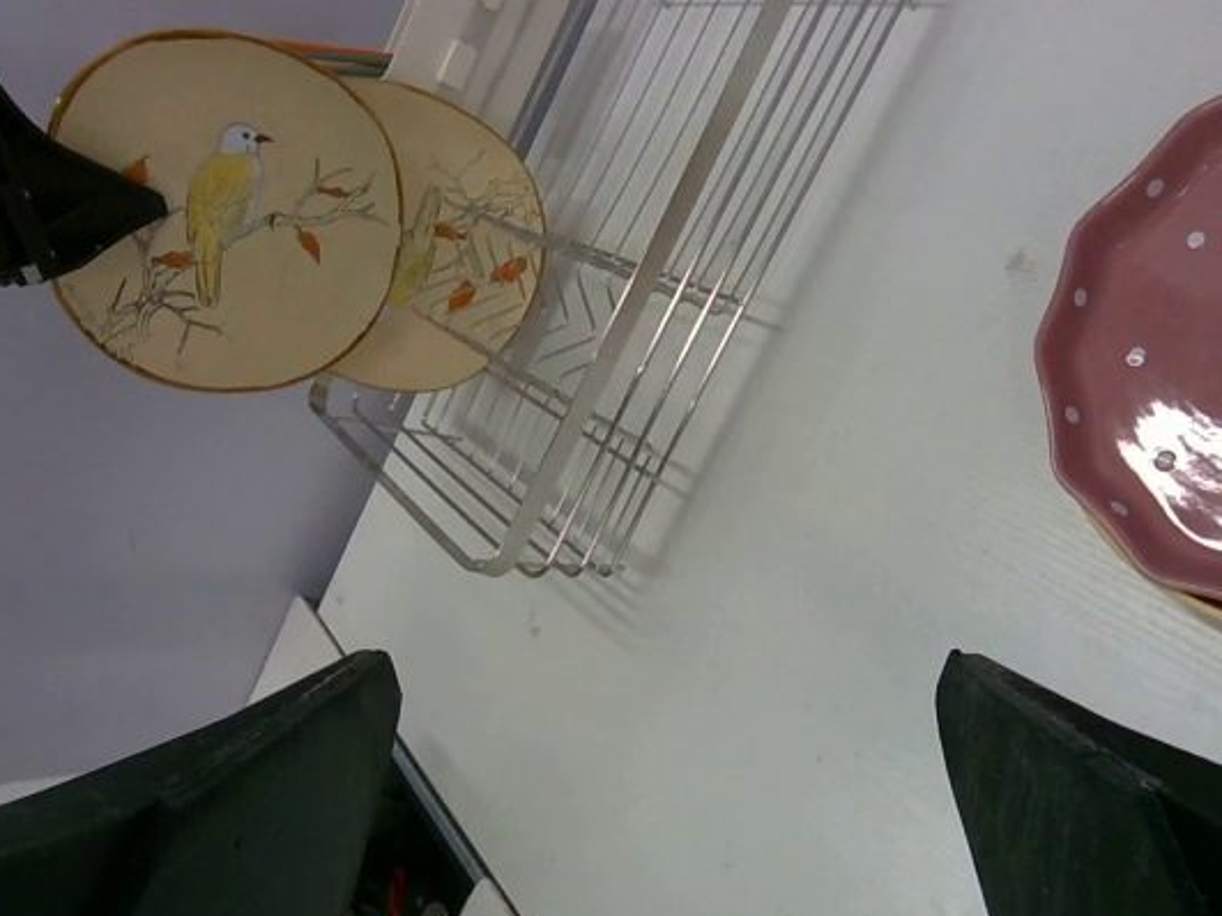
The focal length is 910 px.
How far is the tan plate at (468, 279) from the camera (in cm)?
61.6
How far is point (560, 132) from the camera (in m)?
0.716
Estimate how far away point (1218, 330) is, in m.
0.323
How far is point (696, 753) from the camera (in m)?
0.475
